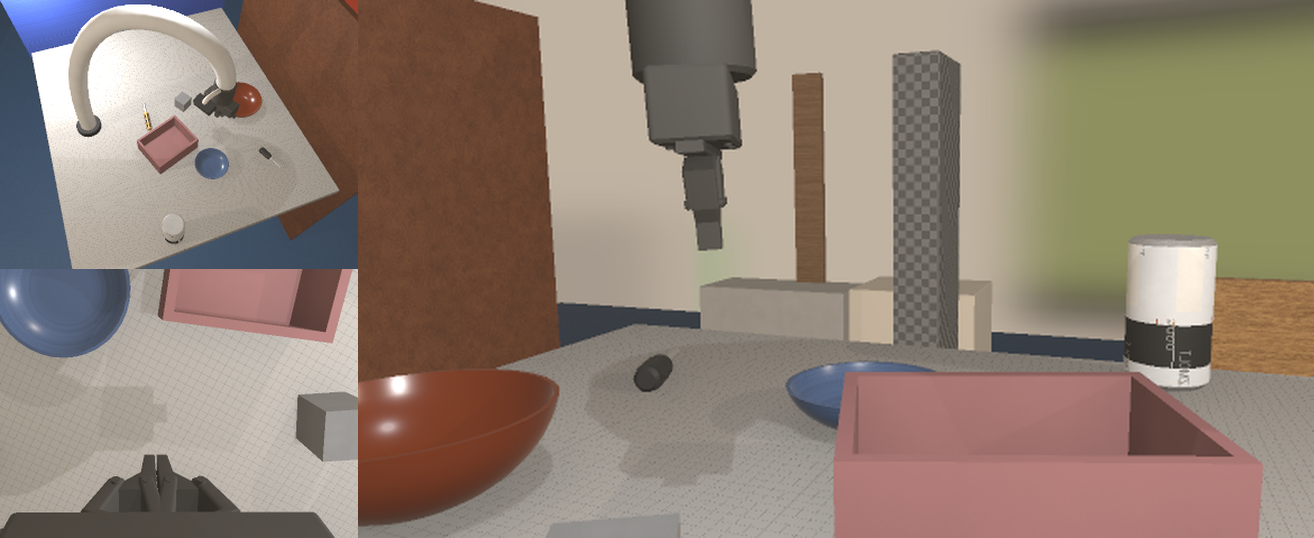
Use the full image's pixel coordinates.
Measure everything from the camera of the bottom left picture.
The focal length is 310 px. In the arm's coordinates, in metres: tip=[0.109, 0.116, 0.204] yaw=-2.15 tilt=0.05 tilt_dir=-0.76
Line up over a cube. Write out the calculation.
Cube: pixel (338, 425)
Going straight down, the gripper lands at: (148, 393)
Offset right in the image ≈ 0.164 m
Offset up in the image ≈ -0.016 m
Image right, in the arm's axes = (cos(yaw), sin(yaw)) = (cos(-2.15), sin(-2.15)) = (-0.547, -0.837)
Image up, in the arm's axes = (-sin(yaw), cos(yaw)) = (0.837, -0.547)
Move = offset right × image right + offset up × image up = 0.164 × (-0.547, -0.837) + (-0.016) × (0.837, -0.547) = (-0.103, -0.129) m
Target = tip + move = (0.109, 0.116) + (-0.103, -0.129) = (0.006, -0.013) m
Distance to move = √((-0.103)² + (-0.129)²) = 0.165 m
Lined up before the move (within 0.02 m)? 0.165 ≥ 0.02, so no
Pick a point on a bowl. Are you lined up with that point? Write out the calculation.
Bowl: pixel (58, 284)
Going straight down, the gripper lands at: (148, 393)
Offset right in the image ≈ -0.081 m
Offset up in the image ≈ 0.106 m
Image right, in the arm's axes = (cos(yaw), sin(yaw)) = (cos(-2.15), sin(-2.15)) = (-0.547, -0.837)
Image up, in the arm's axes = (-sin(yaw), cos(yaw)) = (0.837, -0.547)
Move = offset right × image right + offset up × image up = -0.081 × (-0.547, -0.837) + 0.106 × (0.837, -0.547) = (0.133, 0.010) m
Target = tip + move = (0.109, 0.116) + (0.133, 0.010) = (0.242, 0.126) m
Distance to move = √(0.133² + 0.010²) = 0.133 m
Lined up (within 0.02 m)? 0.133 ≥ 0.02, so no
